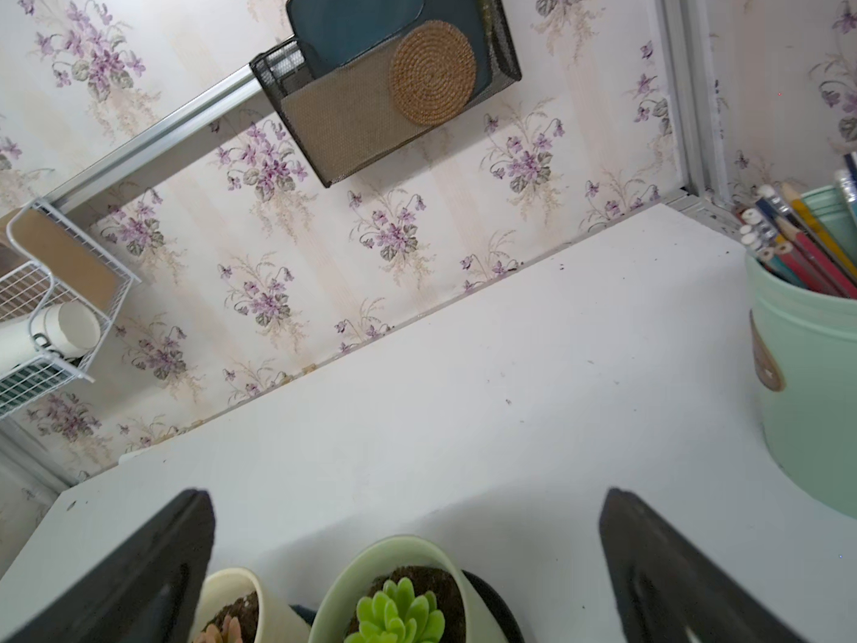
Approach-axis distance from fingertips to the green succulent at <398, 614>, please. I need it in m. Roughly is fine. Number only.
0.07
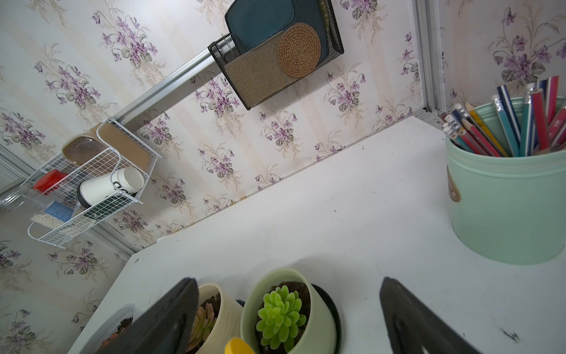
Approach-axis distance from fingertips to the succulent at <278, 315>, please. I need it in m. Roughly is fine. Number only.
0.08
